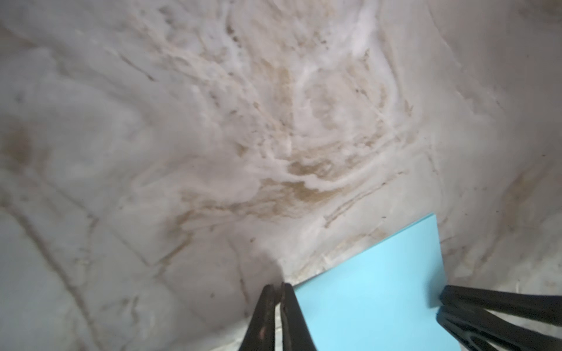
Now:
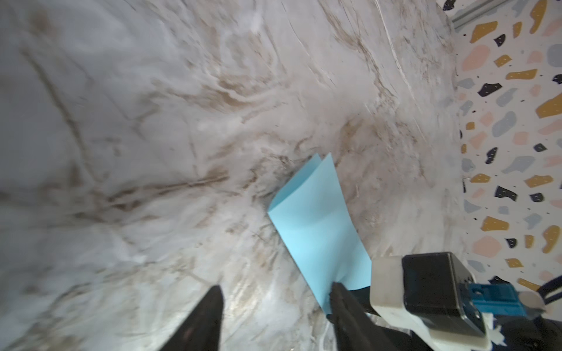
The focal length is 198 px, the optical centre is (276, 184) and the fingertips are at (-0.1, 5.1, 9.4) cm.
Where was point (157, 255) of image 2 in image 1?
out of view
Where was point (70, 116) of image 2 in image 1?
[70, 280]
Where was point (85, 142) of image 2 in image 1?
[91, 312]
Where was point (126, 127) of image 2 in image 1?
[147, 278]
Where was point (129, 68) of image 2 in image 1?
[148, 184]
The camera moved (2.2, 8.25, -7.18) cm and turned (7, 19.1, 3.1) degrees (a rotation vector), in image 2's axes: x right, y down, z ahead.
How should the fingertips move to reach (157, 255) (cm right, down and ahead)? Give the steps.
In image 1: out of view, so can't triangulate
Depth ≈ 13.4 cm
Right of the camera ≈ -8.1 cm
Down from the camera ≈ 4.5 cm
Offset = (right, down, depth) − fingertips = (-8.1, 4.5, 13.4) − (-0.1, 5.1, 9.4) = (-8.0, -0.6, 4.0) cm
Between the fingers? no
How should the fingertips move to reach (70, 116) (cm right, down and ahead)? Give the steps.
In image 1: (70, 280)
Lens distortion: small
Corrected for the turn = (70, 280) rotated by (-7, -19.1, -3.1) degrees = (-188, 419)
Disparity in y = 419 − 116 = 303 px
Pixels from centre = 419 − 184 = 235 px
Depth = (focal length × move down − pixels from centre × move ahead) ÷ disparity = (198 × 8.25 − 235 × (-7.18)) ÷ 303 = (1633.5 − (-1687.3)) ÷ 303 = 3320.8 ÷ 303 = 11.0 cm
Right of the camera ≈ -11.5 cm
Down from the camera ≈ -3.6 cm
Offset = (right, down, depth) − fingertips = (-11.5, -3.6, 11.0) − (-0.1, 5.1, 9.4) = (-11.4, -8.7, 1.6) cm
Between the fingers? no
